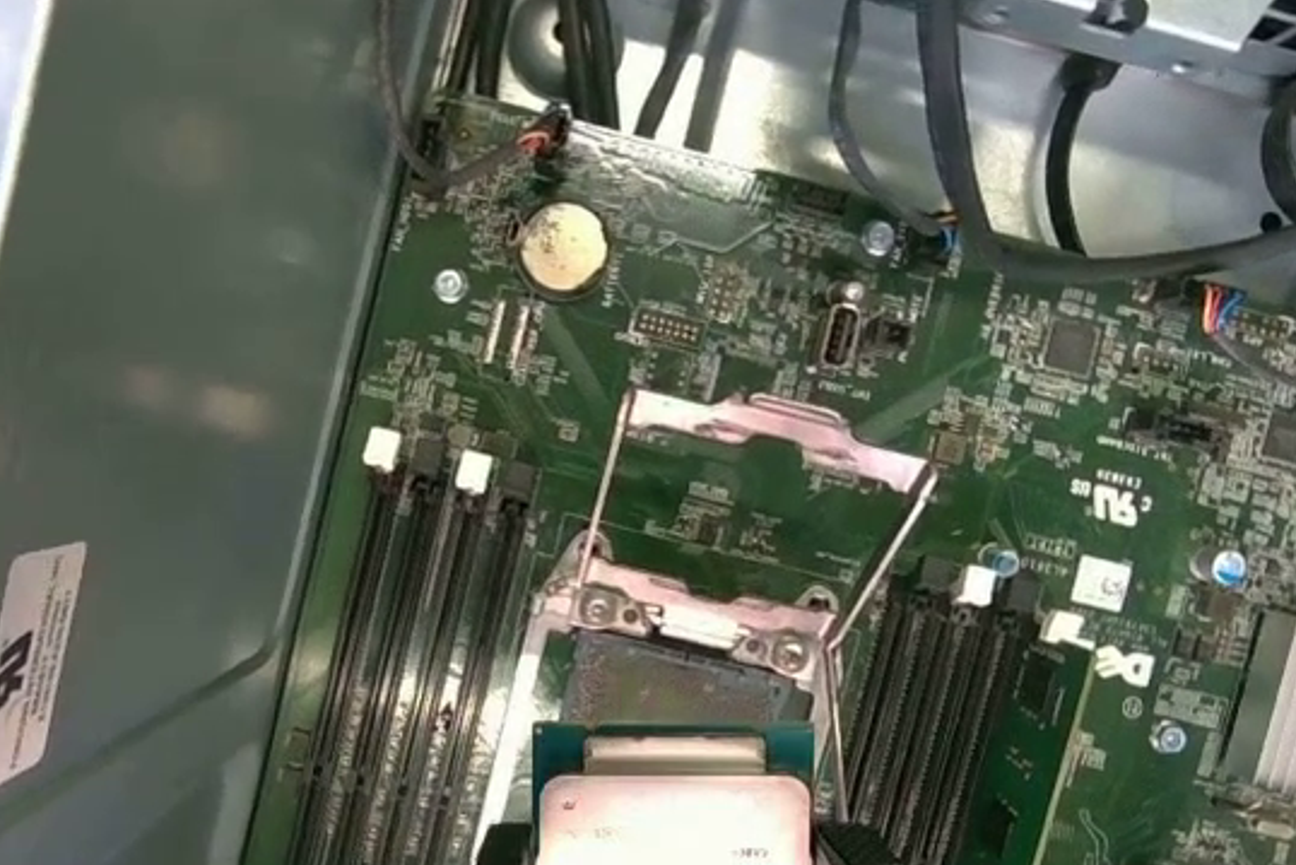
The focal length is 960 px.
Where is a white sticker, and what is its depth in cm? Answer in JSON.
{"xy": [30, 644], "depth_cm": 11.6}
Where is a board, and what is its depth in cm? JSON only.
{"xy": [1106, 451], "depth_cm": 23.2}
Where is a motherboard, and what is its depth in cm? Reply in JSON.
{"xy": [709, 446], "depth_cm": 22.9}
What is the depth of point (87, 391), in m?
0.116
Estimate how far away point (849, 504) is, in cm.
23.1
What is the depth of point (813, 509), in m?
0.230
